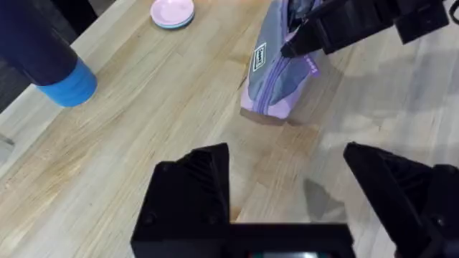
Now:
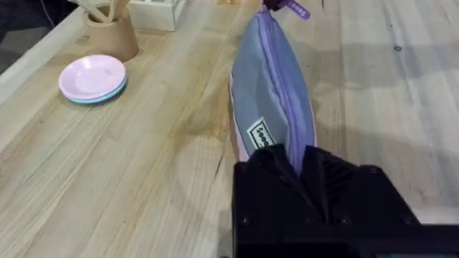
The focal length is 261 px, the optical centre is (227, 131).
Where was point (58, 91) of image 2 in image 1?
[149, 17]
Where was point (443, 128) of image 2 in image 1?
[427, 86]
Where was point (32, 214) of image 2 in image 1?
[132, 88]
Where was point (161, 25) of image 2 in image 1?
out of view
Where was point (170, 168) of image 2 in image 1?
[211, 77]
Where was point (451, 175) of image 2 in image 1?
[411, 119]
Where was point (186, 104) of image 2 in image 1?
[230, 38]
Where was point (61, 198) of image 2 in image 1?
[147, 83]
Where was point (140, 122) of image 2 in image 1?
[198, 46]
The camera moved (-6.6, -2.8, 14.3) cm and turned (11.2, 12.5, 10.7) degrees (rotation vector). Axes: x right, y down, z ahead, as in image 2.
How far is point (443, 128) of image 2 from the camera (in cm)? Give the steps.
Match in image 1: (427, 86)
Lens distortion: small
With the camera's turn undone = (427, 86) rotated by (-11.2, -12.5, -10.7) degrees = (340, 113)
Parallax in x = 340 - 443 = -103 px
Pixels from centre = 340 - 227 = 113 px
Depth = (focal length × move right - pixels from centre × move ahead) / parallax = (261 × (-6.6) - 113 × 14.3) / (-103) = (-1722.6 - 1615.9) / (-103) = -3338.5 / (-103) = 32.4 cm
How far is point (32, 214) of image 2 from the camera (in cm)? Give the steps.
Match in image 1: (132, 88)
Lens distortion: small
With the camera's turn undone = (132, 88) rotated by (-11.2, -12.5, -10.7) degrees = (59, 163)
Parallax in y = 163 - 214 = -51 px
Pixels from centre = 163 - 131 = 32 px
Depth = (focal length × move down - pixels from centre × move ahead) / parallax = (261 × (-2.8) - 32 × 14.3) / (-51) = (-730.8 - 457.6) / (-51) = -1188.4 / (-51) = 23.3 cm
